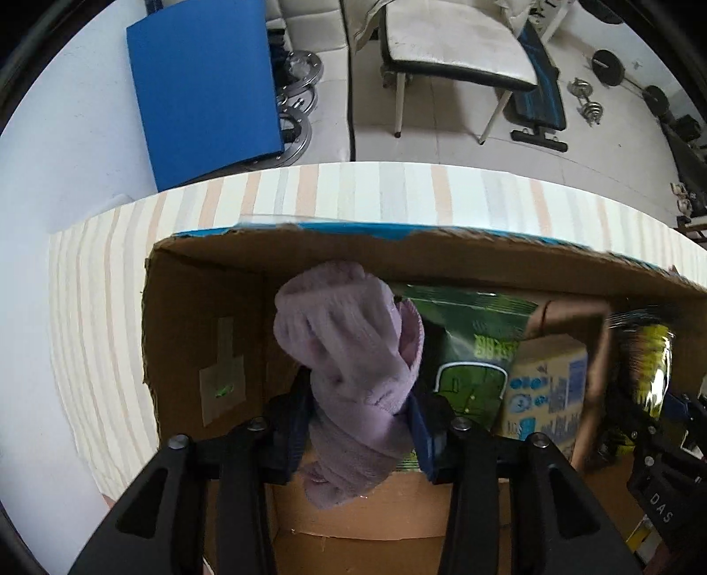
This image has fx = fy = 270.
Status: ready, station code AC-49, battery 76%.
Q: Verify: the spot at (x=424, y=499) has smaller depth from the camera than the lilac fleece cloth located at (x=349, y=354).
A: no
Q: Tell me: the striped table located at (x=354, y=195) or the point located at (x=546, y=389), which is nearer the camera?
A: the point located at (x=546, y=389)
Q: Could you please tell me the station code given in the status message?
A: The station code is AC-49.
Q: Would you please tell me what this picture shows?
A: A black gripper is holding a knotted or bunched piece of cloth over an open cardboard box with a few packaged items in it, on a striped surface in a room with a chair and some weights on the floor.
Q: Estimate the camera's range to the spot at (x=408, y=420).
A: 3.7 inches
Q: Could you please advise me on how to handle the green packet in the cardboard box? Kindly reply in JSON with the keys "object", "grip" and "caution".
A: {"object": "green packet", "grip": "Pinch it gently by an edge or across its body and lift it slowly.", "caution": "Avoid squeezing hard, as the packaging could burst or its contents could be crushed."}
